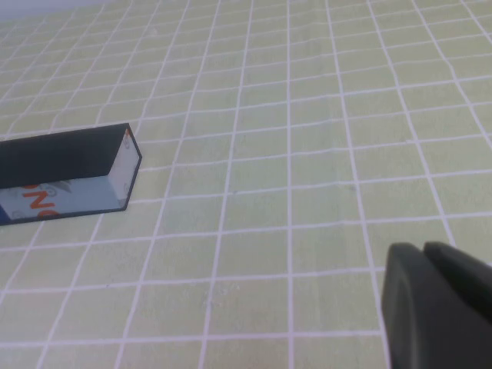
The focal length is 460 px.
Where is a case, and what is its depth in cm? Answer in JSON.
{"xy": [68, 173], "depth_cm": 34.4}
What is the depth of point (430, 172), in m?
0.348
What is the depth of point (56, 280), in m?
0.327
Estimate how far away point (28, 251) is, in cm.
35.5
